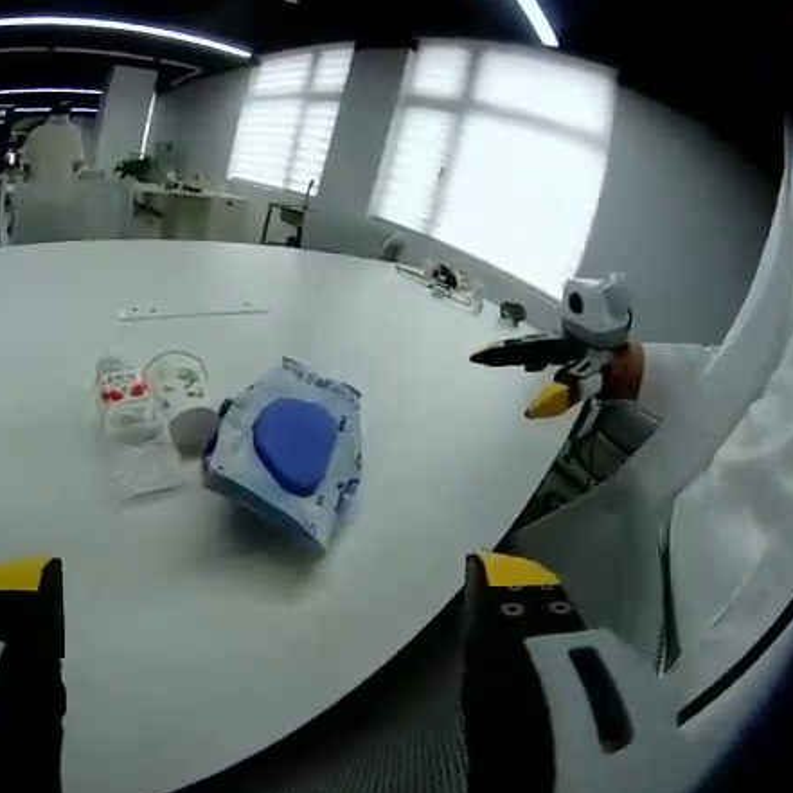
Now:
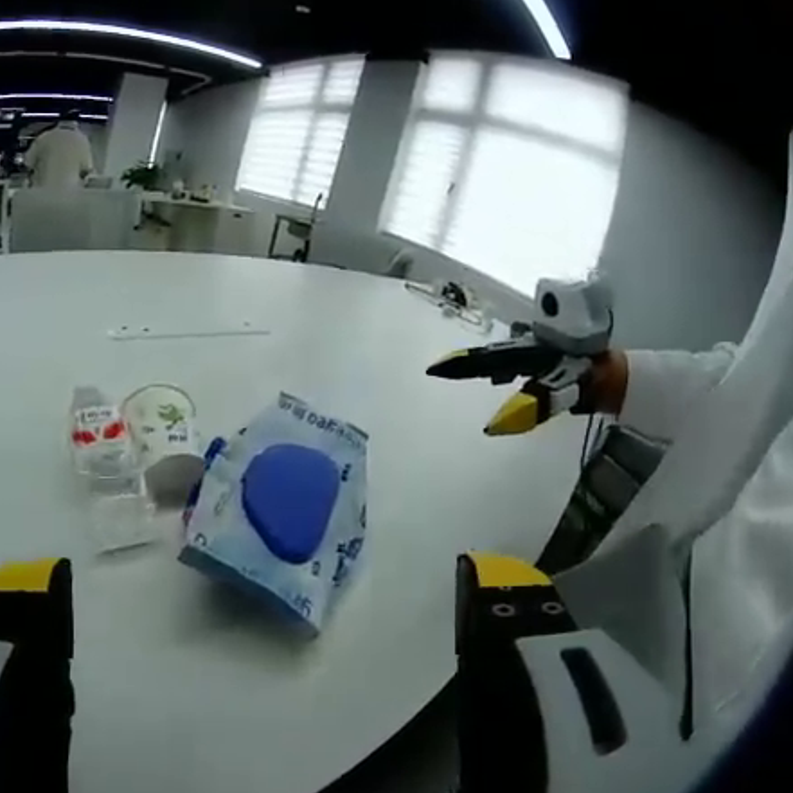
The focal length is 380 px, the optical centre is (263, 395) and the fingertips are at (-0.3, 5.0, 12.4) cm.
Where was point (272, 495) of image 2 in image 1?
[280, 440]
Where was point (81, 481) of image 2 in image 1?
[108, 436]
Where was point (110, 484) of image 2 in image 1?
[137, 436]
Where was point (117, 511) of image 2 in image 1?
[143, 460]
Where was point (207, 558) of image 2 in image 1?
[230, 483]
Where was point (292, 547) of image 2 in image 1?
[298, 482]
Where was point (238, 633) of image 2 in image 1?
[253, 559]
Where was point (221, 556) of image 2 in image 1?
[242, 482]
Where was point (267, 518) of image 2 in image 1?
[276, 458]
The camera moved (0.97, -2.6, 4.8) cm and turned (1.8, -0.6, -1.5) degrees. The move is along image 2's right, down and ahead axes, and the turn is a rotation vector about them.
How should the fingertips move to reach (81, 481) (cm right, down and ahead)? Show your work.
In image 1: (108, 436)
Lens distortion: too large to triangulate
Depth by eye ~ 30.5 cm
Right of the camera ~ -16.2 cm
Down from the camera ~ 7.6 cm
Offset = (right, down, depth) - fingertips = (-16.2, 7.6, 30.5) - (-0.3, 5.0, 12.4) = (-15.9, 2.6, 18.1) cm
Between the fingers? no
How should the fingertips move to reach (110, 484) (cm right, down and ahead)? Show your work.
In image 1: (137, 436)
Lens distortion: too large to triangulate
Depth by eye ~ 25.7 cm
Right of the camera ~ -11.2 cm
Down from the camera ~ 6.5 cm
Offset = (right, down, depth) - fingertips = (-11.2, 6.5, 25.7) - (-0.3, 5.0, 12.4) = (-10.9, 1.5, 13.3) cm
Between the fingers? no
